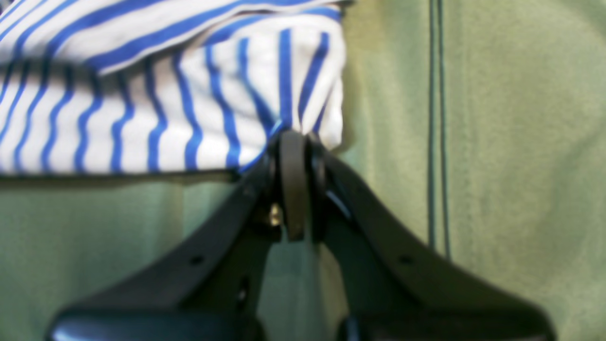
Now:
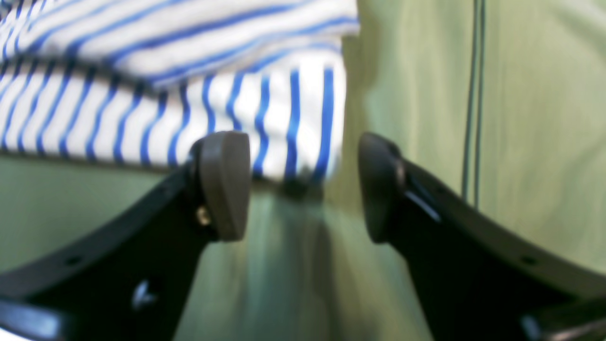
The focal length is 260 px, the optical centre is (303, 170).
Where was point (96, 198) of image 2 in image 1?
[10, 247]
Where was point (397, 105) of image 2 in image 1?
[345, 100]
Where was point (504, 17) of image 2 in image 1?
out of view
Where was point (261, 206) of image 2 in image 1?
hidden
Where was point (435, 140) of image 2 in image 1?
[393, 139]
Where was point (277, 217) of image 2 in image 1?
hidden
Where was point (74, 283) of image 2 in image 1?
on the gripper
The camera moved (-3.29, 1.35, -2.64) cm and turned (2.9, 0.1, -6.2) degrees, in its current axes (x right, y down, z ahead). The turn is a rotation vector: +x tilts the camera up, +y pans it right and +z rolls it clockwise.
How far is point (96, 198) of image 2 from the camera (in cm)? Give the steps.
In image 1: (10, 247)
Lens distortion: too large to triangulate
Depth by eye ≈ 16.1 cm
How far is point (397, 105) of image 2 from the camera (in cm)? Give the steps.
In image 1: (345, 100)
Lens distortion: small
With the camera's turn undone = (345, 100) rotated by (-2.9, -0.1, 6.2) degrees = (351, 119)
Disparity in x = 351 − 397 = -46 px
Pixels from centre = 351 − 303 = 48 px
Depth = (focal length × move right − pixels from centre × move ahead) / disparity = (260 × (-3.29) − 48 × (-2.64)) / (-46) = (-855.4 − (-126.72)) / (-46) = -728.68 / (-46) = 15.8 cm
